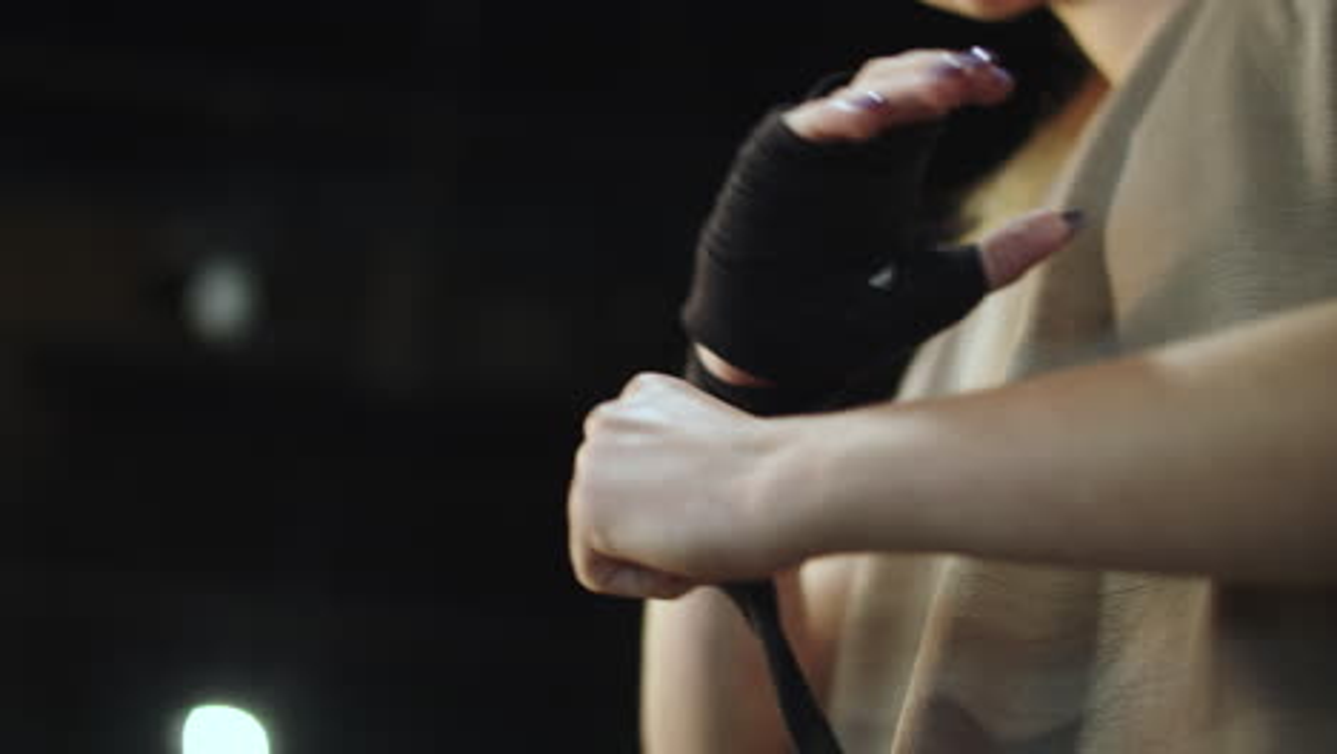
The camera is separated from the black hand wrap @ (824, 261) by 83.5 centimeters.
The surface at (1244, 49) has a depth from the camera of 86.1 centimeters.
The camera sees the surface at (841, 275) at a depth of 83.9 centimeters.
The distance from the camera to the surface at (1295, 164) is 82.6 centimeters.
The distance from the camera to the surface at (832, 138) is 80.5 centimeters.
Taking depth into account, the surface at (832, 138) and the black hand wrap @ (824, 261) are 5.2 centimeters apart.
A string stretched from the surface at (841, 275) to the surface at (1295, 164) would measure 16.9 centimeters.
